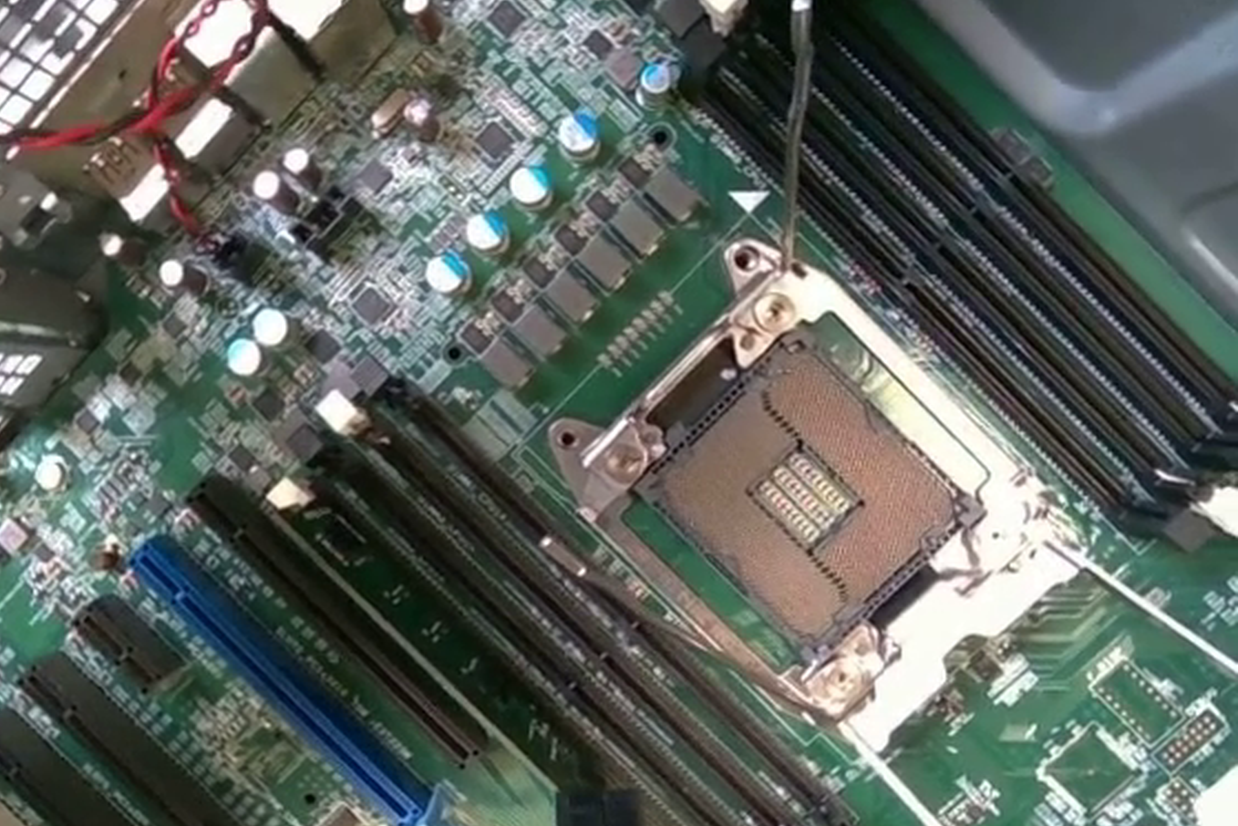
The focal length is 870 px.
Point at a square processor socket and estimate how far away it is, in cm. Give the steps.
Position in the image: (791, 483)
Edges: (716, 405), (891, 590)
Size in the image = √((891 − 716)² + (590 − 405)²) = 255 px
Actual size ≈ 5.8 cm
Depth = focal length × actual size / size in the image = 870 × 5.8 / 255 = 19.8 cm
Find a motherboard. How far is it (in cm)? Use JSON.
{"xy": [468, 486], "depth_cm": 20.3}
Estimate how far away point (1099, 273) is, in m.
0.186
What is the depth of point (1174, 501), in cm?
18.4
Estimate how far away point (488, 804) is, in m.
0.211
